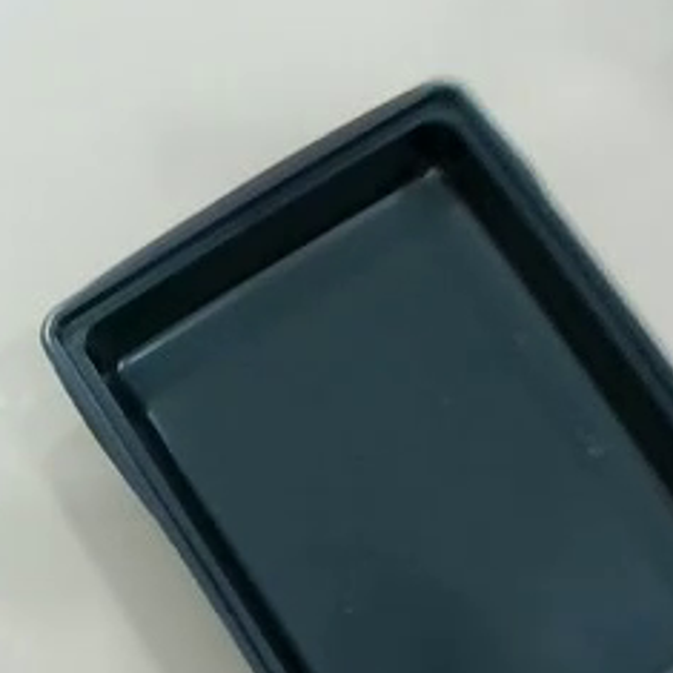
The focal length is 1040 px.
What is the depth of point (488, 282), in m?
0.295
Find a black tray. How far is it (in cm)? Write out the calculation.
Position in the image: (471, 531)
Edges: (227, 622), (650, 347)
Size in pixels = √((650 − 227)² + (622 − 347)²) = 505 px
Real size ≈ 13.3 cm
Depth = focal length × real size ÷ size in pixels = 1040 × 13.3 ÷ 505 = 27.4 cm
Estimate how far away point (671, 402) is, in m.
0.257
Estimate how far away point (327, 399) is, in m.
0.295
